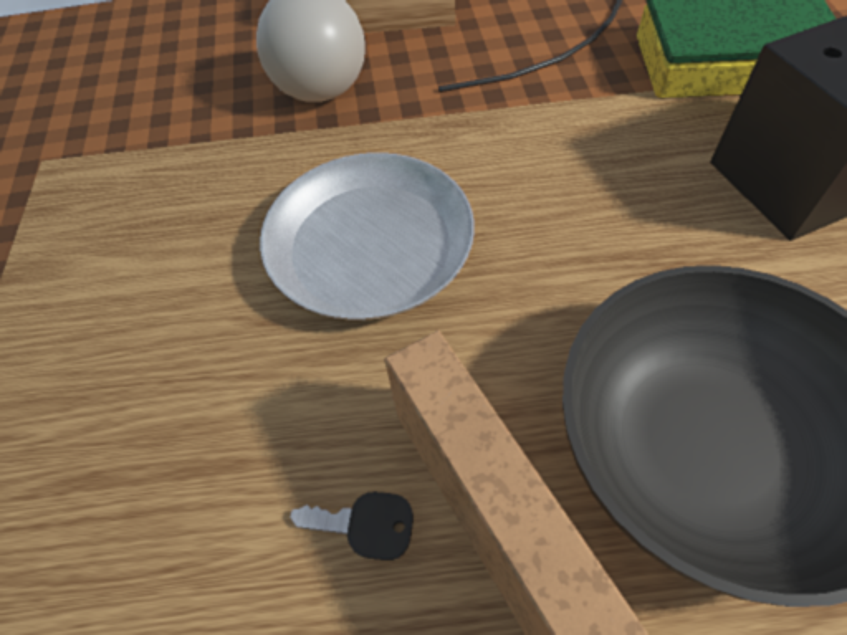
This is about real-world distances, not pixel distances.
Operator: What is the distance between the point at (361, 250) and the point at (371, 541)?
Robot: about 12.8 cm
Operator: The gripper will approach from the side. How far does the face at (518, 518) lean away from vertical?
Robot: about 90 deg
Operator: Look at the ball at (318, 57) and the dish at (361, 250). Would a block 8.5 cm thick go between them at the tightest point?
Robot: no
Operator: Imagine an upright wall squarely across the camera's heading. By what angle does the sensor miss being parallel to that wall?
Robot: about 58 deg
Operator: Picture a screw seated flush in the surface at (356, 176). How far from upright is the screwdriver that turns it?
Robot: about 41 deg
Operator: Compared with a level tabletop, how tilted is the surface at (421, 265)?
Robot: about 0 deg
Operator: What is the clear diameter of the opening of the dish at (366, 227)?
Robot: about 9.3 cm
